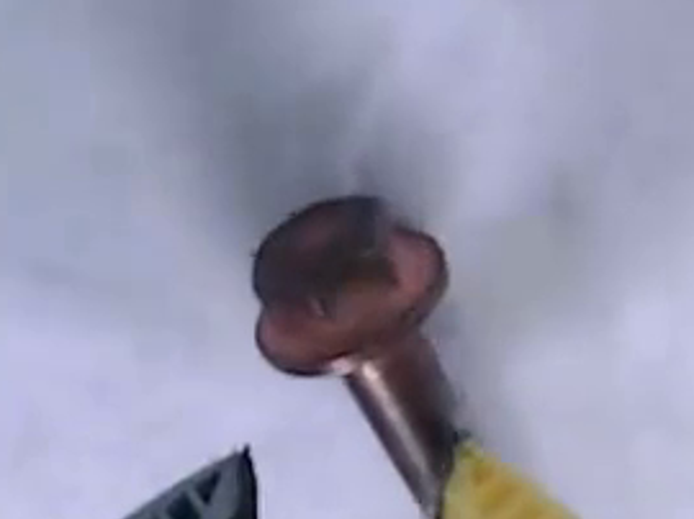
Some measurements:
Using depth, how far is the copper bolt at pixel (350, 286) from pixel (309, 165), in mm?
17 mm
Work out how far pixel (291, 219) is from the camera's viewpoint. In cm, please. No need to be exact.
13 cm
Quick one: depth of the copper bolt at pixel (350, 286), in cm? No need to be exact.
12 cm
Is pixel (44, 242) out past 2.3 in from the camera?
yes
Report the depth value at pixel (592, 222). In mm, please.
124 mm
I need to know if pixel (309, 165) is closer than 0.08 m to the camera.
no
